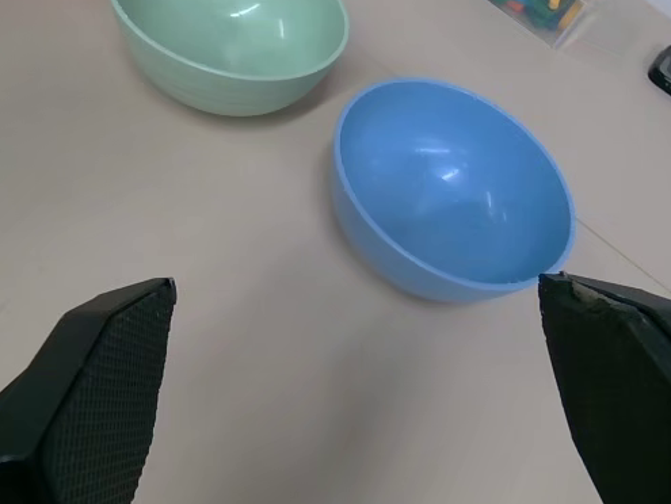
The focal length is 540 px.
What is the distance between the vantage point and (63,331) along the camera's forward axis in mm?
72

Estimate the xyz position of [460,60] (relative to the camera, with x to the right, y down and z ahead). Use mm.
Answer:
(99, -154, 428)

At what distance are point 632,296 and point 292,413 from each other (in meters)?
0.18

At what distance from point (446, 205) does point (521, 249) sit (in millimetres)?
48

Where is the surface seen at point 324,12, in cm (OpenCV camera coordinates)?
(-0.7, -15.1, 33.2)

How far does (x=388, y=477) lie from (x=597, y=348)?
6.67 inches

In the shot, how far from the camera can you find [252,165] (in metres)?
0.29

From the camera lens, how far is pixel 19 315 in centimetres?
21.6

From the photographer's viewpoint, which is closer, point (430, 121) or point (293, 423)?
point (293, 423)

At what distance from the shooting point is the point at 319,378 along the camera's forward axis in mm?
245

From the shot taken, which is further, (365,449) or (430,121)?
(430,121)

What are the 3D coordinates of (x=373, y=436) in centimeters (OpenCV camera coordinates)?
(1.6, 8.1, 23.8)

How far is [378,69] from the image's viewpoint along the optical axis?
0.38m

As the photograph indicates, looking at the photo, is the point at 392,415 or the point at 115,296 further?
the point at 392,415

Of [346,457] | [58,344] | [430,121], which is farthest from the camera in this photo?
[430,121]

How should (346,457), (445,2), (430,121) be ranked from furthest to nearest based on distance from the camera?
(445,2) > (430,121) > (346,457)

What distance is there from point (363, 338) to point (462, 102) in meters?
0.15

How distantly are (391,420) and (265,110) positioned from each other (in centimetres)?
16.9

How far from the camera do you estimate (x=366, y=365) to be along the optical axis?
0.839ft

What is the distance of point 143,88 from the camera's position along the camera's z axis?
29.7 centimetres

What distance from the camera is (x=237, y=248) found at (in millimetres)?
265

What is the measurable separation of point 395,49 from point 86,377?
1.268ft

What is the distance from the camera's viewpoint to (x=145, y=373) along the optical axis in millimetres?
85
